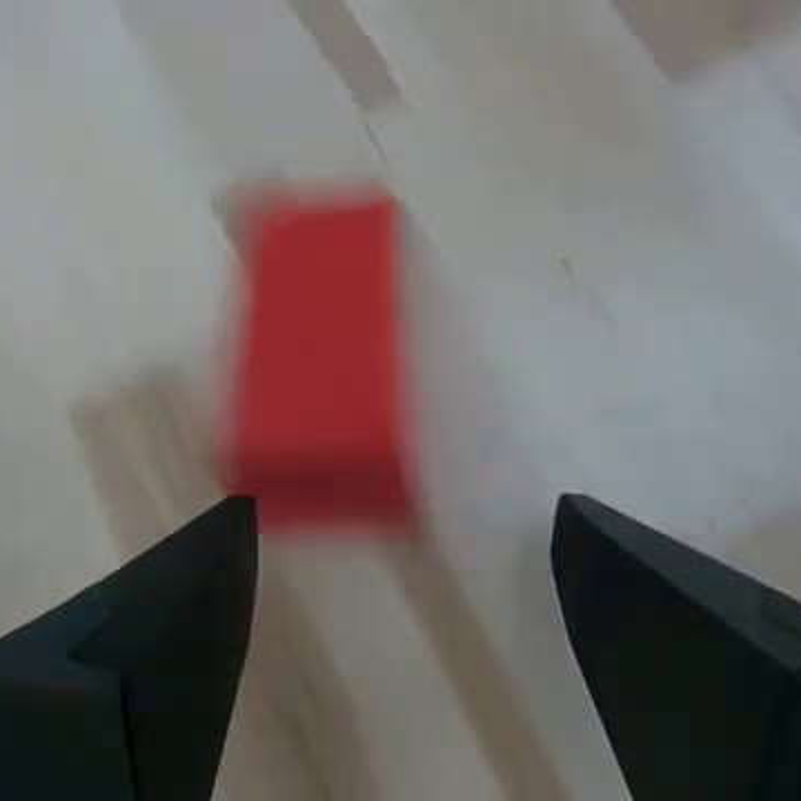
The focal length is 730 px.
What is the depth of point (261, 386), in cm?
11.8
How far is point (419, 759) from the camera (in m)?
0.118
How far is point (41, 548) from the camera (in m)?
0.136
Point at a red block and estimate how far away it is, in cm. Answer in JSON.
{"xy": [317, 443], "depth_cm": 11.1}
